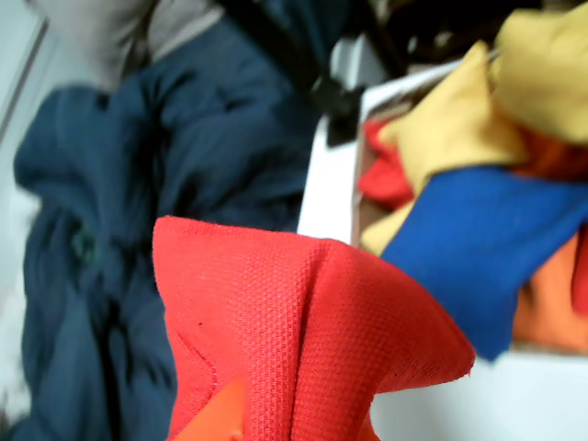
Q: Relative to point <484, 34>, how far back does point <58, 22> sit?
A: 0.14 meters
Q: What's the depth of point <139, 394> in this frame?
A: 0.40 meters
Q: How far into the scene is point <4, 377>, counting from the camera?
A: 0.68 meters
